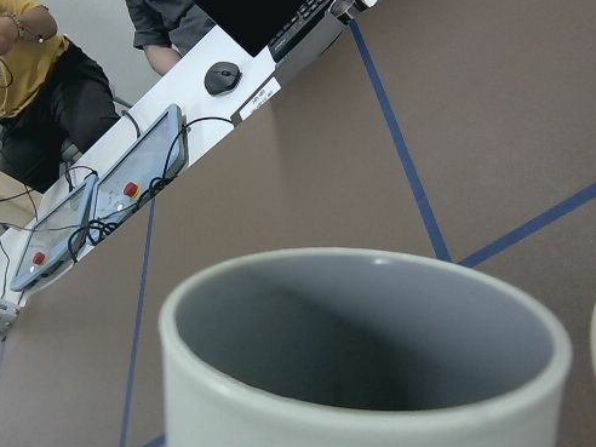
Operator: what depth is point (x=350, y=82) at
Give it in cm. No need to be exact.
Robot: around 64 centimeters
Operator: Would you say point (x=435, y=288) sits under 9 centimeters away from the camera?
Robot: no
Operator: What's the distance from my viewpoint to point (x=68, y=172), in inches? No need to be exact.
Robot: around 60 inches
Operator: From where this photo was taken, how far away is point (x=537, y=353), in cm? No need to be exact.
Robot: around 11 centimeters
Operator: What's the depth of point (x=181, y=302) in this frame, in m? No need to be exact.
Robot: around 0.12 meters
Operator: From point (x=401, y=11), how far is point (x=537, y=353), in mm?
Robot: around 595 millimeters
